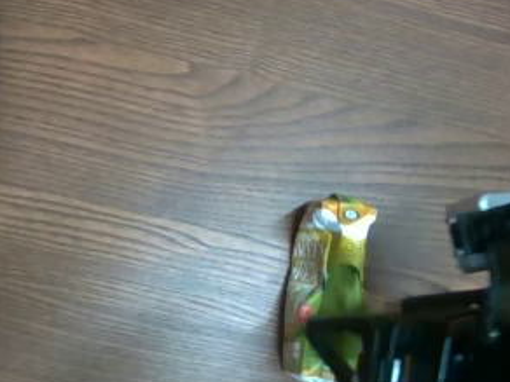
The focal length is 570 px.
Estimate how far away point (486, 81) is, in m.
0.460
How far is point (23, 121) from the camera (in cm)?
41.7
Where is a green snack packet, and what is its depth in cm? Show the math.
Pixel: (323, 293)
Edges: (287, 286), (364, 296)
Size in the image = √((364 - 287)² + (296 - 286)²) = 78 px
Actual size ≈ 5.4 cm
Distance = focal length · actual size / size in the image = 570 · 5.4 / 78 = 39.5 cm
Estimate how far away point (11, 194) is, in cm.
41.3
